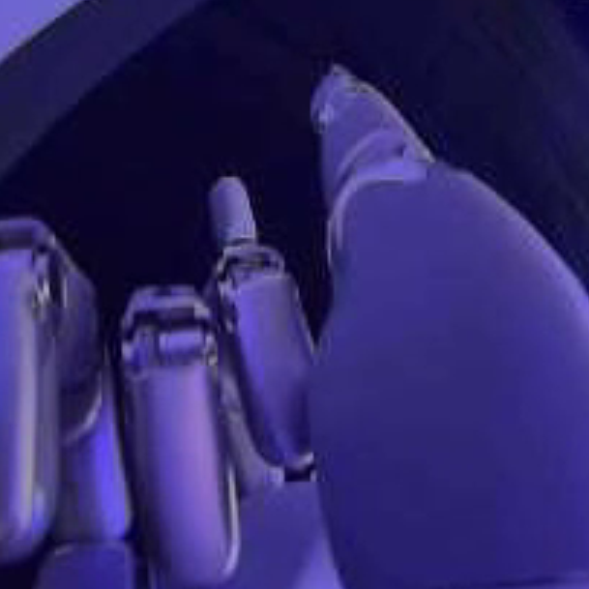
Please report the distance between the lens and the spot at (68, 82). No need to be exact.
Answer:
28cm
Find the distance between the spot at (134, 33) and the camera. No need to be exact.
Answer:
32cm
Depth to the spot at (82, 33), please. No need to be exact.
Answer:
25cm
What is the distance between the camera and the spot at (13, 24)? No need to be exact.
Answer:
17cm
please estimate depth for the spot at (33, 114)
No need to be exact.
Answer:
26cm
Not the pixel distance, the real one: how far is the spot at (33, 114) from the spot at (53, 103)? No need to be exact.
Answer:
2cm
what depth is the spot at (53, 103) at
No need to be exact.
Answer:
28cm
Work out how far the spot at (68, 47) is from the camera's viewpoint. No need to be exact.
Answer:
25cm
